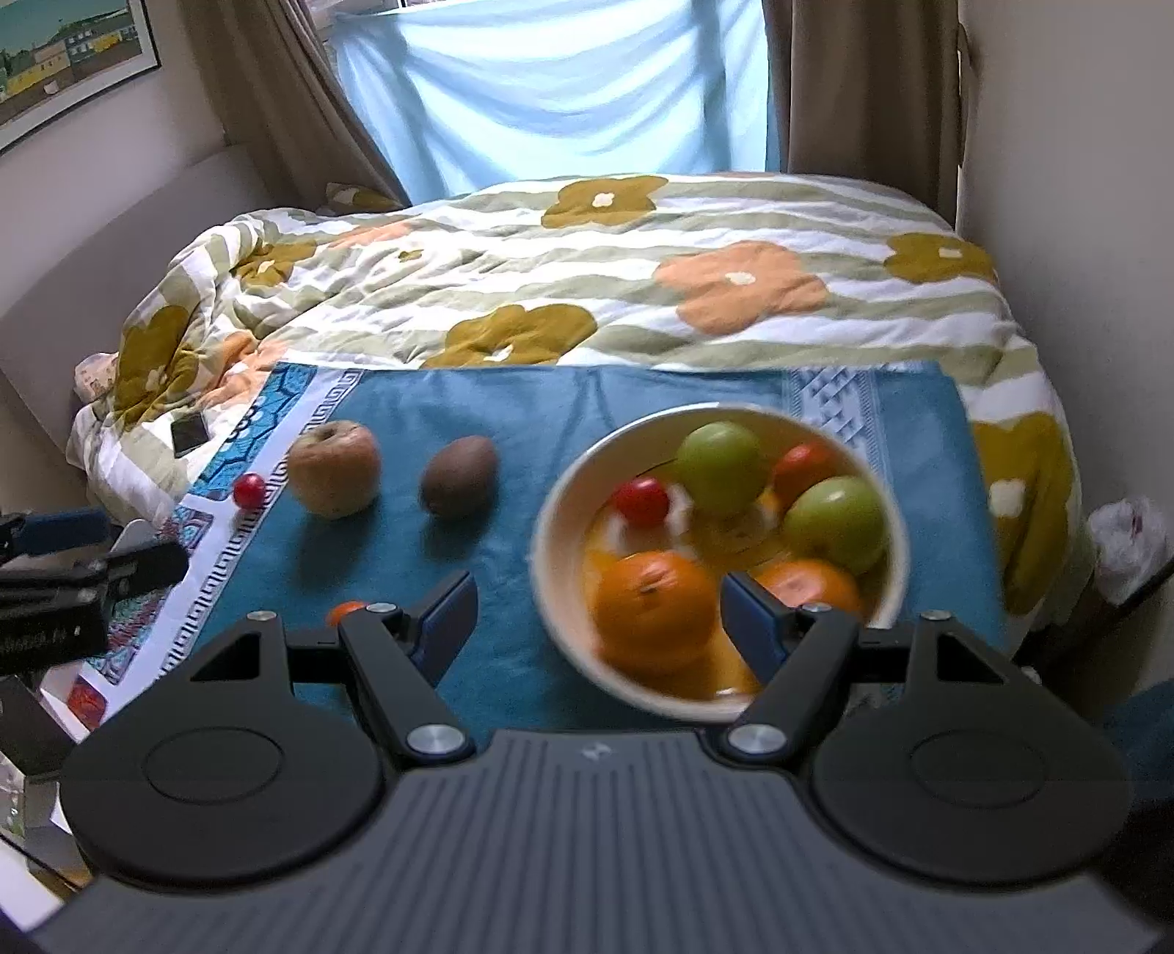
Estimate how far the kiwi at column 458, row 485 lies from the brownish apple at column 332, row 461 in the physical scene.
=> They're about 0.090 m apart.
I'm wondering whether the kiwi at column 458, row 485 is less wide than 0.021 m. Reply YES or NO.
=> NO.
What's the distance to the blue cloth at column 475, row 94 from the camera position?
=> It's about 1.345 m away.
